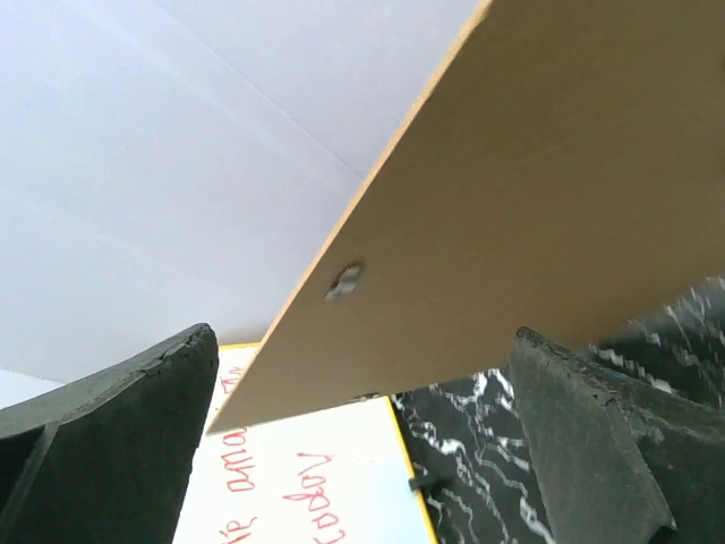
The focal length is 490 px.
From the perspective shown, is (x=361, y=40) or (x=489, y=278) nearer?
(x=489, y=278)

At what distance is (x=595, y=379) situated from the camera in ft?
0.32

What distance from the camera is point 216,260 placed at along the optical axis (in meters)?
0.60

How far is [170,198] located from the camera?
54.0cm

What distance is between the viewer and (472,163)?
0.15m

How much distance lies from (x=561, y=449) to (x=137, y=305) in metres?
0.57

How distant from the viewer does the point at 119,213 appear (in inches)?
20.59

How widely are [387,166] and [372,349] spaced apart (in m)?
0.14

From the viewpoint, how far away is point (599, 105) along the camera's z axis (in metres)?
0.15

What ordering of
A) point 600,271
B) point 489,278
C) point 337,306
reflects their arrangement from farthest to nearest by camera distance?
point 600,271, point 489,278, point 337,306

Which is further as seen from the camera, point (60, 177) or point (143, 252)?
point (143, 252)

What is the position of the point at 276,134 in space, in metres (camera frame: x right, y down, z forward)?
(-0.096, -0.155, 0.555)

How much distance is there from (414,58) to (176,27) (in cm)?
26.4

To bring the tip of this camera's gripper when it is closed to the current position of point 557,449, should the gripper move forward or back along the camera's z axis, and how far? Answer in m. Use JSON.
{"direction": "back", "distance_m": 0.039}

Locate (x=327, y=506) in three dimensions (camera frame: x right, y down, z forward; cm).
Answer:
(-3.7, 25.2, 52.4)

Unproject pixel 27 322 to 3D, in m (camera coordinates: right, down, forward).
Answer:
(-0.366, 0.055, 0.535)

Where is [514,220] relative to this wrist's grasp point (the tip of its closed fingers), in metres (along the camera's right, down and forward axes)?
(0.060, -0.039, 0.043)

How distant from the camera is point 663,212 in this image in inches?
8.91

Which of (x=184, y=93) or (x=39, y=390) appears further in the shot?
(x=39, y=390)

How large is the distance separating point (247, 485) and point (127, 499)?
18.67 inches

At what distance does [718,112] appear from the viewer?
167 mm

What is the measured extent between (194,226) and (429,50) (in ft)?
1.13

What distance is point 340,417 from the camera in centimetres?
60.8

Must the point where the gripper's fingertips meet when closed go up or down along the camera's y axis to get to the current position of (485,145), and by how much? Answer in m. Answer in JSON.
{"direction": "up", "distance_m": 0.057}

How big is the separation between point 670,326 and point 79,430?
0.52 meters

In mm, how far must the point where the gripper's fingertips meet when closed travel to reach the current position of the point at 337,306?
60

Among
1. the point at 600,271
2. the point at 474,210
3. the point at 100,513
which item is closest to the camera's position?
the point at 100,513
